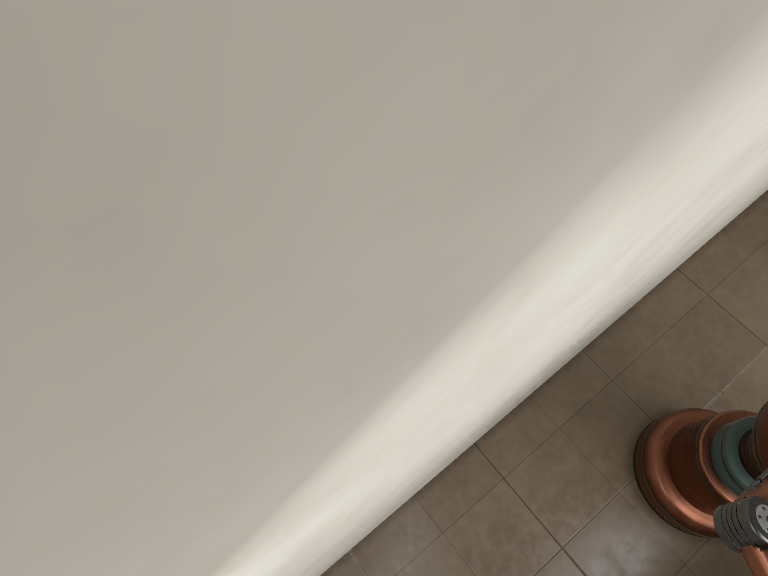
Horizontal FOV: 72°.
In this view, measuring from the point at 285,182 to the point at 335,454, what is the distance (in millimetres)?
355

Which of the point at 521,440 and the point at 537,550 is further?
the point at 521,440

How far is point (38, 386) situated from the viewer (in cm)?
12.9

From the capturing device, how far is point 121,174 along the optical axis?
0.099m

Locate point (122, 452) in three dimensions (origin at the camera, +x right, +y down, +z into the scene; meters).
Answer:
(-0.092, 0.058, 0.185)

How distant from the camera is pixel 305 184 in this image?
13.9 centimetres

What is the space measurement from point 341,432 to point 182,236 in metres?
0.299

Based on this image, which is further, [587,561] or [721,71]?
[587,561]

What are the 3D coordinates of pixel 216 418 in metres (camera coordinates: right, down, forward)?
(-0.069, 0.054, 0.218)

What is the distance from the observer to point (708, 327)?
265.0 cm

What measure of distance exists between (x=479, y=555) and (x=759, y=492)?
4.530 ft

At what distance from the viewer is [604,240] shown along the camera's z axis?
0.533m

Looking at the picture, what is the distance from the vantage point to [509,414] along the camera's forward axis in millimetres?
2503

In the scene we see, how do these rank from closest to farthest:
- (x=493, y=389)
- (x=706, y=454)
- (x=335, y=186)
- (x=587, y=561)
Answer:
(x=335, y=186)
(x=493, y=389)
(x=706, y=454)
(x=587, y=561)

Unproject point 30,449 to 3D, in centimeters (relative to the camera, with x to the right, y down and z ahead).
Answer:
(-9.9, 4.5, 14.7)

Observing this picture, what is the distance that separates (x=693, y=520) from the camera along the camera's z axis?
6.945 ft

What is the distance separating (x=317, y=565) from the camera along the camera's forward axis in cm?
152.9

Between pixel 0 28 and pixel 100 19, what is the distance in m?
0.013

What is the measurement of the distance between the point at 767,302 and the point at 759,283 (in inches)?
4.24

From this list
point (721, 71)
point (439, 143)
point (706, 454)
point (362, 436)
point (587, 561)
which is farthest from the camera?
point (587, 561)

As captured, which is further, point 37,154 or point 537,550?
point 537,550

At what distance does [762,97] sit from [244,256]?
1.888ft

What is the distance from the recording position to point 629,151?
33.4 centimetres
